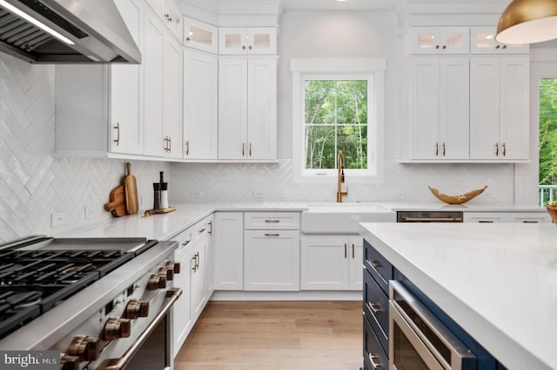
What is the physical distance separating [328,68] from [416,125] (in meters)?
1.17

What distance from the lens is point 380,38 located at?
13.0 feet

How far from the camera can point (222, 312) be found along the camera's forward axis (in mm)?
3145

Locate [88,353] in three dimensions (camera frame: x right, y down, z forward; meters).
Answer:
(-0.47, 0.42, 0.86)

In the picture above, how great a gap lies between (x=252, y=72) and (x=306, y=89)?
757 mm

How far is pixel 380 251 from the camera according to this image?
159cm

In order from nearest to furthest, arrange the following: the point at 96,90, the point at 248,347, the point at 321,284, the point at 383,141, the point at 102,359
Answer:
the point at 102,359
the point at 96,90
the point at 248,347
the point at 321,284
the point at 383,141

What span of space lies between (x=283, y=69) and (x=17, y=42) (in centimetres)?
283

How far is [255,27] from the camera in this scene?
363 centimetres

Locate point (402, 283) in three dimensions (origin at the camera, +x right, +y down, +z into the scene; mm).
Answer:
(471, 375, 1322)

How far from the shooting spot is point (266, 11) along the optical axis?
3.61 metres

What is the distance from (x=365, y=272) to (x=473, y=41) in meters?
2.97

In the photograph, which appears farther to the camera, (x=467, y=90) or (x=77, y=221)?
(x=467, y=90)

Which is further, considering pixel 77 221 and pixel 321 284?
pixel 321 284

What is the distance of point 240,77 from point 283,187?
50.5 inches

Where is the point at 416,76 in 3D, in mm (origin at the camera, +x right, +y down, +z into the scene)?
(1436, -1128, 3625)

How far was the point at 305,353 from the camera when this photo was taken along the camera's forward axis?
2.44 meters

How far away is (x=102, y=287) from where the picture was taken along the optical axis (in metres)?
1.05

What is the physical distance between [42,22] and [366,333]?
2051mm

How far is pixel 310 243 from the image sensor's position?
335 cm

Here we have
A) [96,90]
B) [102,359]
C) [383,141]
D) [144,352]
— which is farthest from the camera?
[383,141]

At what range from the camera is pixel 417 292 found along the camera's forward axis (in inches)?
46.6

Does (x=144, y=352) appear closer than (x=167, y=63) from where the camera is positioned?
Yes
